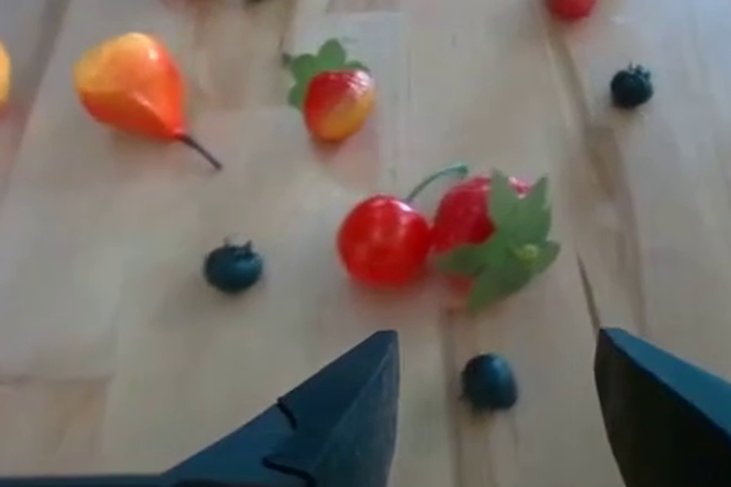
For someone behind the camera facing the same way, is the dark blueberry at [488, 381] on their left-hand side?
No
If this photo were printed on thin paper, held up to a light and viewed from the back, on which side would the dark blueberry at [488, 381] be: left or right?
Left
